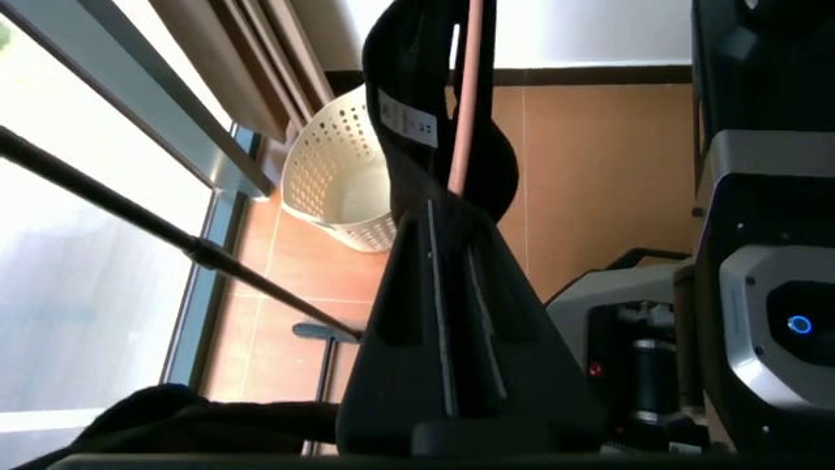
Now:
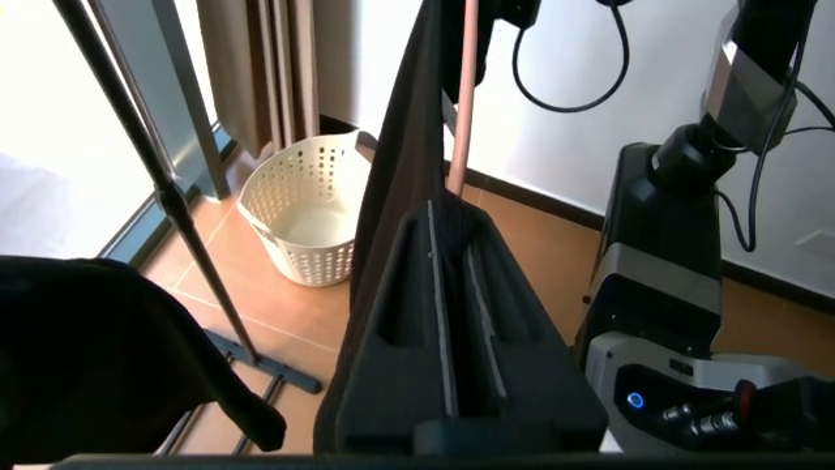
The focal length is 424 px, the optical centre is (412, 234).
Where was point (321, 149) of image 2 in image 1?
[341, 112]
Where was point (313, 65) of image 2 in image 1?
[298, 26]
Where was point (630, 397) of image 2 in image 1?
[792, 322]
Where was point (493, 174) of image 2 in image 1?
[532, 65]
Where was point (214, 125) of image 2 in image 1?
[231, 129]
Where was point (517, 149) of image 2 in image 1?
[548, 27]
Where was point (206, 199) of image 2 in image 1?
[255, 200]
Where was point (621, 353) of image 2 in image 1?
[767, 273]
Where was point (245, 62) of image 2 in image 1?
[230, 52]
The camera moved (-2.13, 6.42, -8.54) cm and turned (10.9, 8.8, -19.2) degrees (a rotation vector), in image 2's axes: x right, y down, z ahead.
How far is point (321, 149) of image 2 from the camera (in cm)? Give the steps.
Same point in image 1: (341, 112)
Lens distortion: small
Corrected for the turn = (341, 112) rotated by (-10.9, -8.8, 19.2) degrees = (308, 165)
Disparity in y = 165 - 149 = 16 px
Pixels from centre = 165 - 234 = -69 px
Depth = (focal length * move down - pixels from centre * move ahead) / disparity = (424 * 6.42 - (-69) * (-8.54)) / 16 = (2722.08 - 589.26) / 16 = 2132.82 / 16 = 133.3 cm
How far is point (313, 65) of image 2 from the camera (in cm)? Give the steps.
Same point in image 1: (298, 26)
Lens distortion: small
Corrected for the turn = (298, 26) rotated by (-10.9, -8.8, 19.2) degrees = (299, 77)
Disparity in x = 299 - 313 = -14 px
Pixels from centre = 299 - 412 = -113 px
Depth = (focal length * move right - pixels from centre * move ahead) / disparity = (424 * (-2.13) - (-113) * (-8.54)) / (-14) = (-903.12 - 965.02) / (-14) = -1868.14 / (-14) = 133.4 cm
